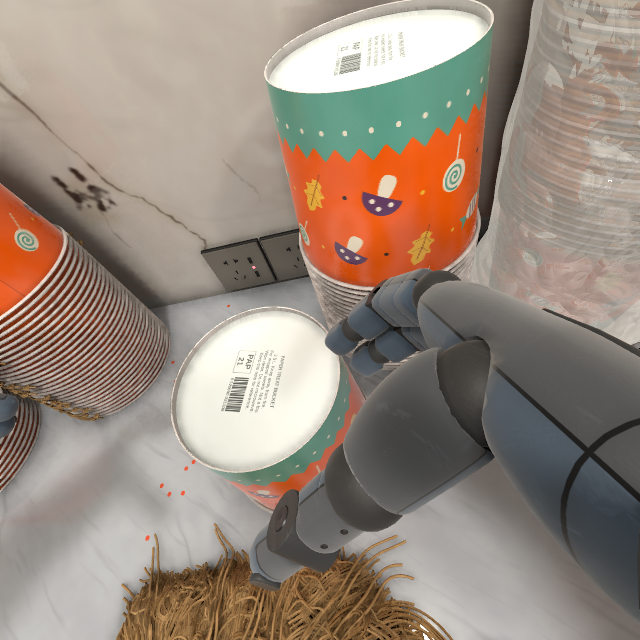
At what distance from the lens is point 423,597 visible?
0.276 metres

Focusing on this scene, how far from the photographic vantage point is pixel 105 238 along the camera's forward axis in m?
0.441

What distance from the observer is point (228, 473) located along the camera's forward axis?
8.96 inches

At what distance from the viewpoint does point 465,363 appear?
2.66 inches

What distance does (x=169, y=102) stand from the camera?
1.043ft

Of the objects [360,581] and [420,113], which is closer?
[420,113]

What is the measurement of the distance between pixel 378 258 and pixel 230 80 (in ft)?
0.738

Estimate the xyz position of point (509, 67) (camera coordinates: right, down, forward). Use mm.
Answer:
(181, -242, 313)

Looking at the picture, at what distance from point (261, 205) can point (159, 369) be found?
0.903 feet

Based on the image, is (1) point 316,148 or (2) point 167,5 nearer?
(1) point 316,148

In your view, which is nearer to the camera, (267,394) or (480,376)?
(480,376)

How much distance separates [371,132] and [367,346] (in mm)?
121

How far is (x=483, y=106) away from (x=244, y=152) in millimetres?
247

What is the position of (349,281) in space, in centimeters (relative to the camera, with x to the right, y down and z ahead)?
(2.6, -3.4, 28.6)

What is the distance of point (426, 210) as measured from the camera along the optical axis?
0.227 metres

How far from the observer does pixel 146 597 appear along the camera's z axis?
0.297 metres

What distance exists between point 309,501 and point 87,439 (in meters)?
0.476

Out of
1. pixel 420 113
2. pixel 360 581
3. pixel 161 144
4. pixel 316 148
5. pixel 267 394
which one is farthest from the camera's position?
pixel 161 144

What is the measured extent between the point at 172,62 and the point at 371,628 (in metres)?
0.498

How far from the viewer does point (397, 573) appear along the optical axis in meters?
0.289

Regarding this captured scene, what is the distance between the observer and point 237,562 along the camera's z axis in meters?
0.315

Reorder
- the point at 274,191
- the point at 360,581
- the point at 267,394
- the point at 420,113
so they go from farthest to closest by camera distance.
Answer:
the point at 274,191 > the point at 360,581 > the point at 267,394 > the point at 420,113

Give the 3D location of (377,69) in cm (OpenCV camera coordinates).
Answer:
(3.4, -14.9, 19.5)
